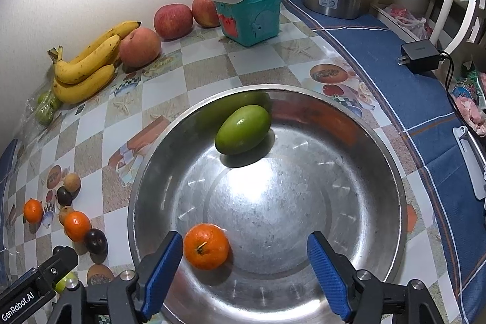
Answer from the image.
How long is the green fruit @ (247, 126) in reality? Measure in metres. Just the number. 0.056
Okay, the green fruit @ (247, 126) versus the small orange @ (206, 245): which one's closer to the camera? small orange
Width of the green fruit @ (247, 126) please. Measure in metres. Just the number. 0.036
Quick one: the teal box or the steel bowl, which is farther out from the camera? teal box
